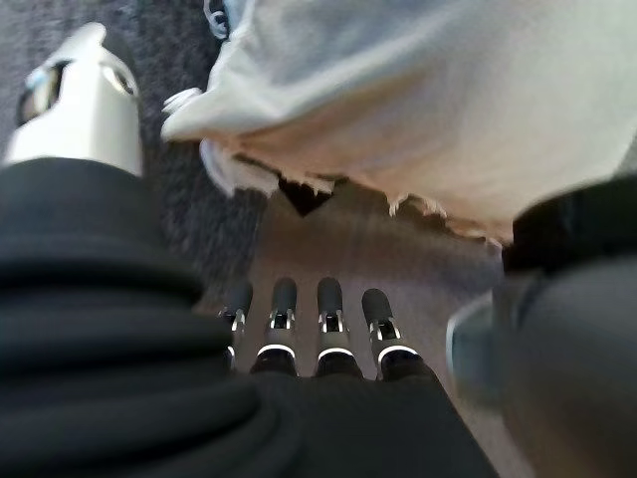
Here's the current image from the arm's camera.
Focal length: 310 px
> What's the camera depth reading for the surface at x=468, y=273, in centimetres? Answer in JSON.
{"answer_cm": 35.9}
